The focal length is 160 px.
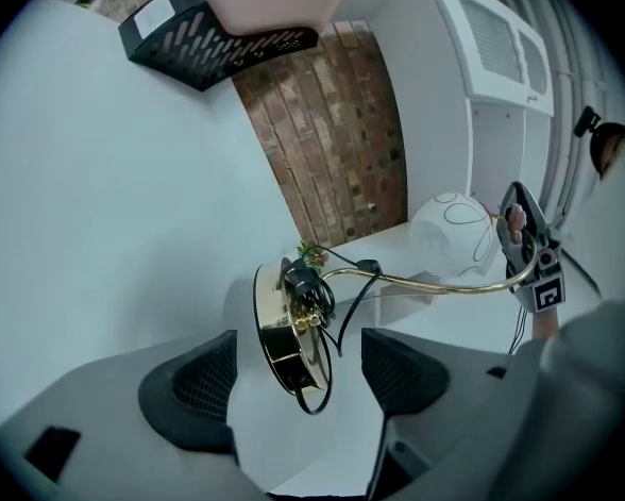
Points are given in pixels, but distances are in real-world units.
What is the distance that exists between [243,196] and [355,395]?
0.721 metres

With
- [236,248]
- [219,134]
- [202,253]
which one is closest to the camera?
[202,253]

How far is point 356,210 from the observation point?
62.6cm

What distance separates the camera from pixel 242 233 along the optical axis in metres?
0.313

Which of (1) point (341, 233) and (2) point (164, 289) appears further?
(1) point (341, 233)

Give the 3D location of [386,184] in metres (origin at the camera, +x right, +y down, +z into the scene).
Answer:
(0.290, -0.257, 0.576)

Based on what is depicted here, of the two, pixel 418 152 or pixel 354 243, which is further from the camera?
pixel 354 243

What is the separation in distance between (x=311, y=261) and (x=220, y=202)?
0.953ft

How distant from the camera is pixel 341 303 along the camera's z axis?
42.5cm

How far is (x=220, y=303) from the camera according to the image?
0.614 ft

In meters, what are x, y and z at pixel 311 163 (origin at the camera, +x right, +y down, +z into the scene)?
(0.001, -0.292, 0.499)

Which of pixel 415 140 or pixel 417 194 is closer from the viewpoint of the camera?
pixel 415 140

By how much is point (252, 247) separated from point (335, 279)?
0.866 feet

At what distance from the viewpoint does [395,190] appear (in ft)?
1.954

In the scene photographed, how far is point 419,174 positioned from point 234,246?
0.550 meters

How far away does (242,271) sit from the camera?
0.267 m

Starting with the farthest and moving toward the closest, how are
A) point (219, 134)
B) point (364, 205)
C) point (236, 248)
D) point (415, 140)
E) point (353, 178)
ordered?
1. point (364, 205)
2. point (353, 178)
3. point (415, 140)
4. point (219, 134)
5. point (236, 248)

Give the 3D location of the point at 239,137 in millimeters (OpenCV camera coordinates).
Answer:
(-188, -300, 349)

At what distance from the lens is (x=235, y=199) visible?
32.1cm

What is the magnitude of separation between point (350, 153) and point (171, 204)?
53.2cm

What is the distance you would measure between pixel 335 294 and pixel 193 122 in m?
0.526

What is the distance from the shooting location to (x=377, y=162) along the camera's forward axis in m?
0.521

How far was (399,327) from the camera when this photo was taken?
563 mm
